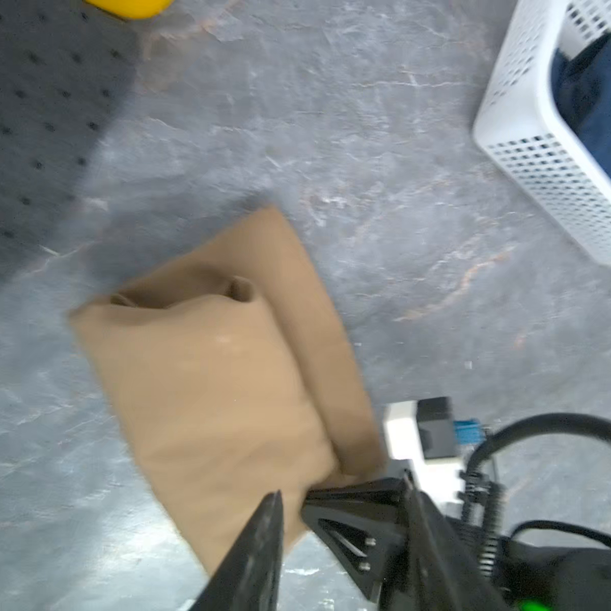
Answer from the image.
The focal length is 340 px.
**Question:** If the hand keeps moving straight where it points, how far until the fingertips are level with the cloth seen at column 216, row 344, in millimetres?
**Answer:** about 116 millimetres

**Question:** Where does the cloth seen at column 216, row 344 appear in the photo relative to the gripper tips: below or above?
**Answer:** above

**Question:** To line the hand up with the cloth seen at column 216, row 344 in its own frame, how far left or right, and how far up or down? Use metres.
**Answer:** 0.079 metres left / 0.027 metres down

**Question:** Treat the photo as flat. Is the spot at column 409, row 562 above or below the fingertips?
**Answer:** below

